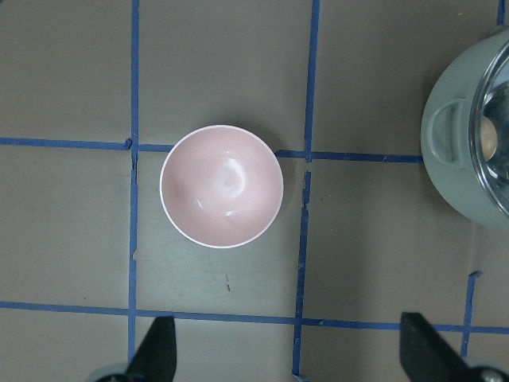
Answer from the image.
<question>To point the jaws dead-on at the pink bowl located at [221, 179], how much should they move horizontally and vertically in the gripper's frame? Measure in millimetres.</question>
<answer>Shift 61mm to the left and 38mm up.</answer>
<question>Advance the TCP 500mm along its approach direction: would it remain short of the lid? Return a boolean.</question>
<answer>false</answer>
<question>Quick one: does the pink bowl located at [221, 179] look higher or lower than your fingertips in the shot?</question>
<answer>The pink bowl located at [221, 179] is higher in the shot.</answer>
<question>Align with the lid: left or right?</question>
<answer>right</answer>
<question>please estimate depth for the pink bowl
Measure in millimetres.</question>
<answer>Estimated at 505mm.</answer>
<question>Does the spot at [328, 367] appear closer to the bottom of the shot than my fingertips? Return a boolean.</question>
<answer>True.</answer>
